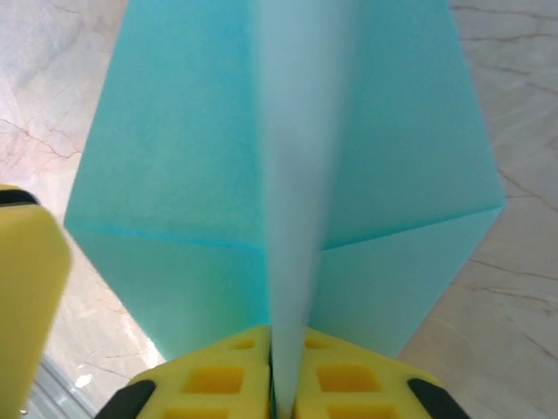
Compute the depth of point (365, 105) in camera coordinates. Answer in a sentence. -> The camera is 7.2 centimeters from point (365, 105).
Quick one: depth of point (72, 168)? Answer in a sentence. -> It's 14.4 centimeters away.
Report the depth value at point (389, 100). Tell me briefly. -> Close to 7.0 centimeters.
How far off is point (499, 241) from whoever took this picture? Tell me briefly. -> Depth: 6.7 centimeters.
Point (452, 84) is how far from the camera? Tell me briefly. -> 6.4 centimeters from the camera.
